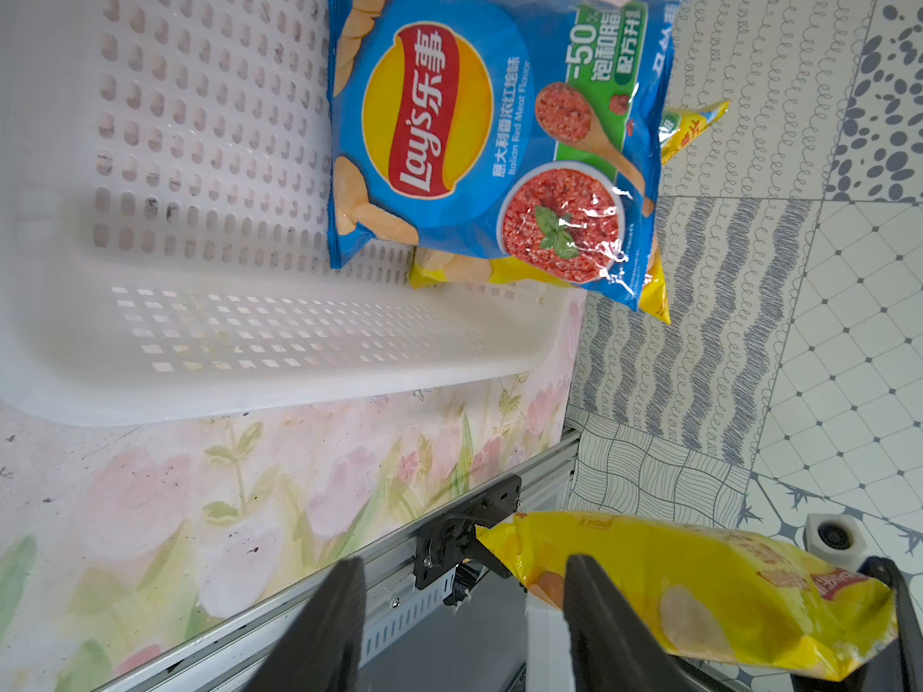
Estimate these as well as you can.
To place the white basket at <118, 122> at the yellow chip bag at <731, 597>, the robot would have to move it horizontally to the right in the image.
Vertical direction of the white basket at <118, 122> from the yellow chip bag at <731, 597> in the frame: up
